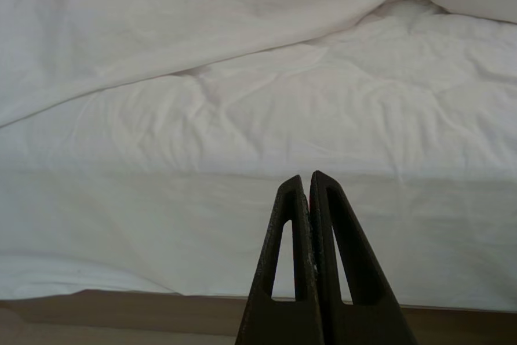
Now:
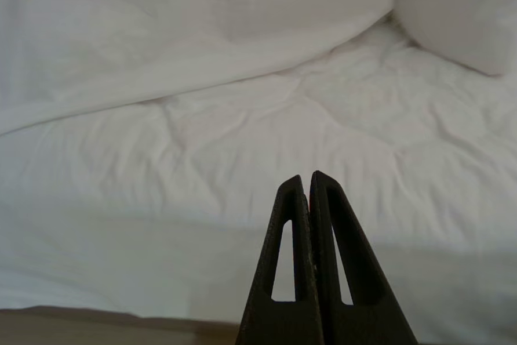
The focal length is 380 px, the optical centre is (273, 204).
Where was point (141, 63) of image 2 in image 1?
[174, 39]
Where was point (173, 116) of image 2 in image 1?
[206, 81]
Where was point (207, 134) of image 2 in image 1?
[240, 91]
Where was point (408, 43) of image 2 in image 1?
[435, 11]
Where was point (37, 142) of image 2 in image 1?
[81, 111]
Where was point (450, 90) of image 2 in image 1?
[486, 41]
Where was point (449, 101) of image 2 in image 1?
[486, 49]
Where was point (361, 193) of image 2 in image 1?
[403, 129]
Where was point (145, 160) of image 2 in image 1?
[181, 117]
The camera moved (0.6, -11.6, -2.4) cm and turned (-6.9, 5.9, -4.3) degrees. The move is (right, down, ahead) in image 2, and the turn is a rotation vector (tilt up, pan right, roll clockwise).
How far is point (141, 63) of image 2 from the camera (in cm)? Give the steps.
In image 1: (174, 39)
Lens distortion: small
Without the rotation = (174, 39) rotated by (6.9, -5.9, 4.3) degrees = (139, -35)
Disparity in y = -35 − 63 = -98 px
Pixels from centre = -35 − 204 = -239 px
Depth = (focal length × move down − pixels from centre × move ahead) / disparity = (380 × (-11.6) − (-239) × (-2.4)) / (-98) = (-4408 − 573.6) / (-98) = -4981.6 / (-98) = 50.8 cm
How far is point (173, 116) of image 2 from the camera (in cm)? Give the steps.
In image 1: (206, 81)
Lens distortion: small
Without the rotation = (206, 81) rotated by (6.9, -5.9, 4.3) degrees = (172, 18)
Disparity in y = 18 − 116 = -98 px
Pixels from centre = 18 − 204 = -186 px
Depth = (focal length × move down − pixels from centre × move ahead) / disparity = (380 × (-11.6) − (-186) × (-2.4)) / (-98) = (-4408 − 446.4) / (-98) = -4854.4 / (-98) = 49.5 cm
